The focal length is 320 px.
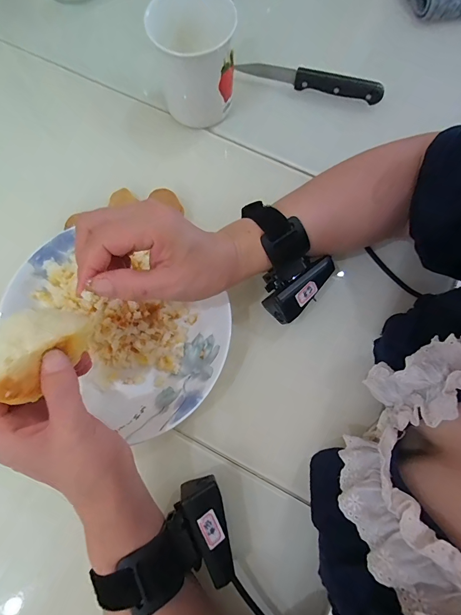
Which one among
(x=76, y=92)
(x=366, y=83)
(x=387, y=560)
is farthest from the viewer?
(x=76, y=92)

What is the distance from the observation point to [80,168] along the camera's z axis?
0.454 metres

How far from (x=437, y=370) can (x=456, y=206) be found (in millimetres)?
123

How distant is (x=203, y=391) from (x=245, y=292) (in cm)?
10.8

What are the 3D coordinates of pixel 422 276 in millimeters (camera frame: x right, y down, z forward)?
(196, -30, 329)

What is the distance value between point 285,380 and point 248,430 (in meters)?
0.059

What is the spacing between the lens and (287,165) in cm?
36.8

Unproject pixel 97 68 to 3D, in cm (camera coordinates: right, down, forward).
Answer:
(-22.6, -40.3, 56.7)

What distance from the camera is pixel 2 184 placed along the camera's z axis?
0.442 m

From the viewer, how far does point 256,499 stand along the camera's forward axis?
0.270 m

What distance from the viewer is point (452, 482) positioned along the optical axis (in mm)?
184

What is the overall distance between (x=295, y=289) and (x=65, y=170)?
1.228ft

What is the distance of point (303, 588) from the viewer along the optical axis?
9.90 inches

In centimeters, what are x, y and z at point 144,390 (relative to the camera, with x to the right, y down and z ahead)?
(-7.9, 7.7, 29.0)

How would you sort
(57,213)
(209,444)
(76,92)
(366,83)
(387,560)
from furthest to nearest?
(57,213) > (76,92) > (366,83) > (209,444) > (387,560)

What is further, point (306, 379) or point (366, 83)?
point (366, 83)

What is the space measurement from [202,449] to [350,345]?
0.553 ft

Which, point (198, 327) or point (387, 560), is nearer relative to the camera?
point (387, 560)

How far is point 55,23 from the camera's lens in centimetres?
51.7

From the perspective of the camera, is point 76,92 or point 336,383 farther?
point 76,92

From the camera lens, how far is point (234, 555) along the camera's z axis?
256 mm

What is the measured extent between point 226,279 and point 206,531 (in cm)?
18.5

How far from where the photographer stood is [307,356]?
1.012 ft
